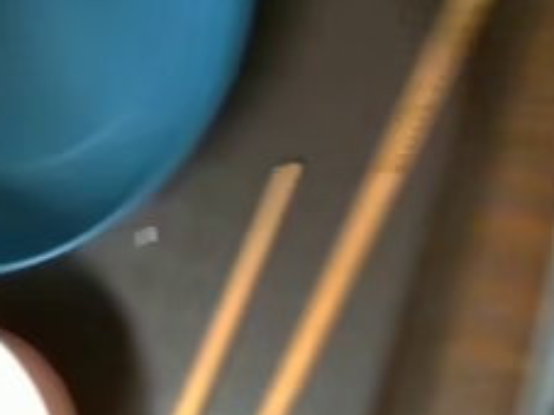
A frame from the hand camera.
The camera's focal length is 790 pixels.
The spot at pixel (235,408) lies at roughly 28.6 centimeters from the camera.
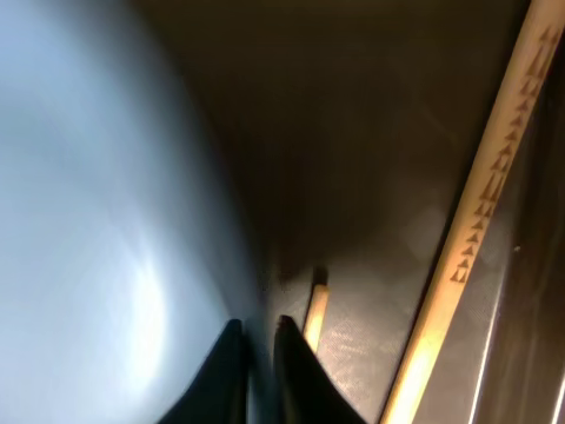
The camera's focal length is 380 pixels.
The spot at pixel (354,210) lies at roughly 10.5 centimeters from the camera.
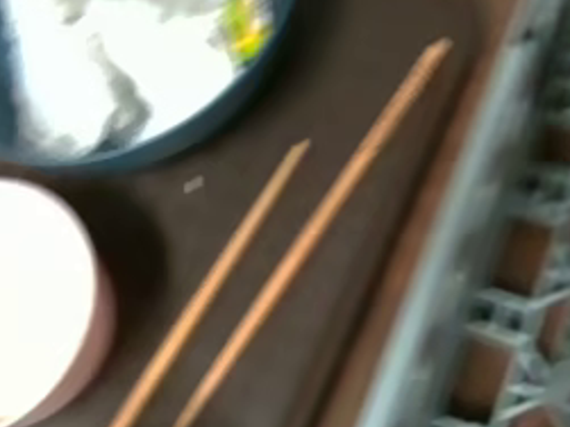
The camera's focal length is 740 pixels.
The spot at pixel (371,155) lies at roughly 37.3 centimeters from the camera.
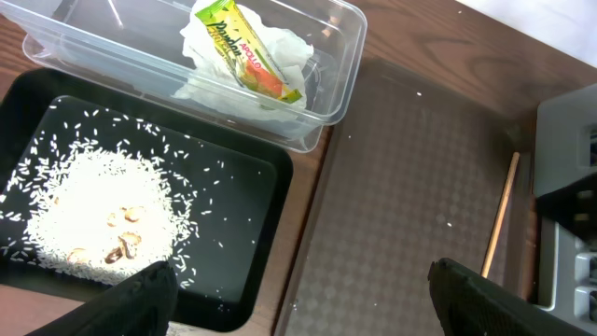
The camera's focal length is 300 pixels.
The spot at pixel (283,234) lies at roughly 34.5 centimeters from the camera.
